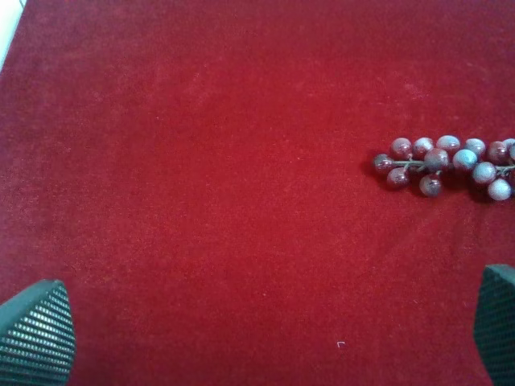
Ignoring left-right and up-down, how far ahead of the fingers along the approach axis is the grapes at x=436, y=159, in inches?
11.1 inches.

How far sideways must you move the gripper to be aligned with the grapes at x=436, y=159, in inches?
5.7 inches to the right.

